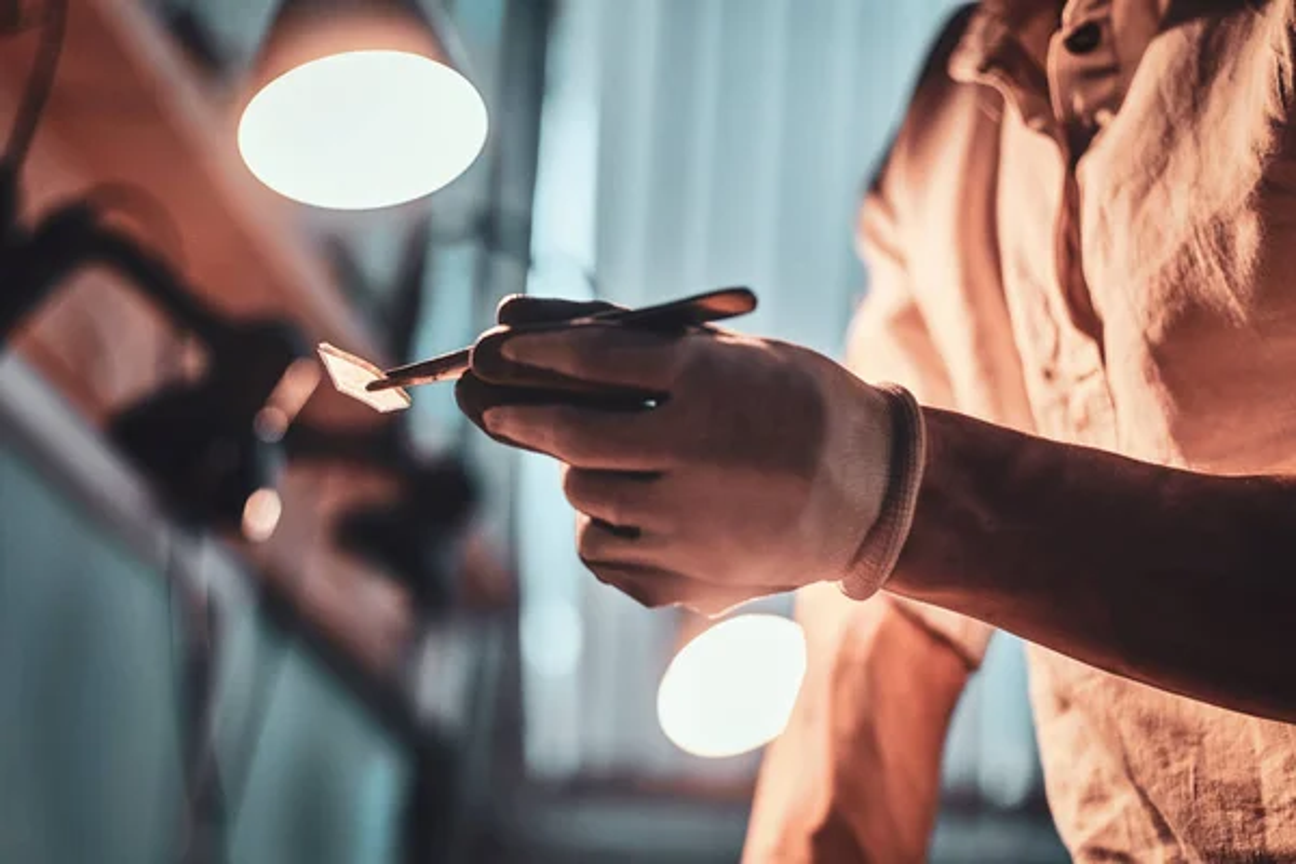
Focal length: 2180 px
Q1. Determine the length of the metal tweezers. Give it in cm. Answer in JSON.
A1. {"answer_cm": 12.0}

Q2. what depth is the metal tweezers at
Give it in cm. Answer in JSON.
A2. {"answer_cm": 65.4}

